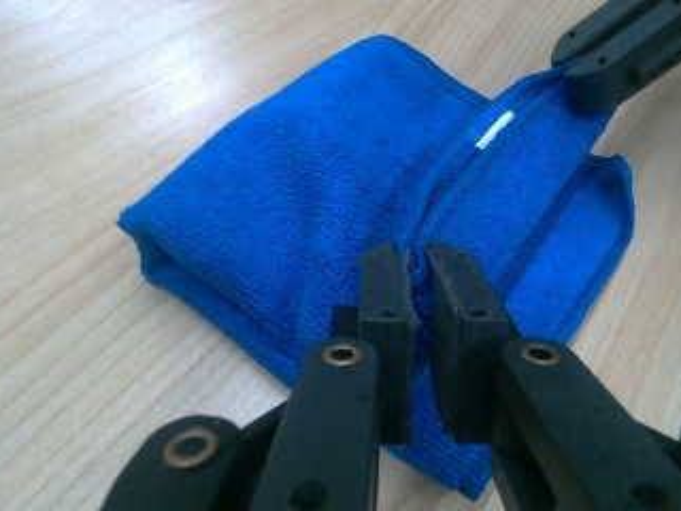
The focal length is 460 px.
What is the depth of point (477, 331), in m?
0.074
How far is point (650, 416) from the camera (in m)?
0.147
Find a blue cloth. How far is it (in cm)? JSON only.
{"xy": [345, 169], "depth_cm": 15.7}
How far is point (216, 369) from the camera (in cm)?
14.5
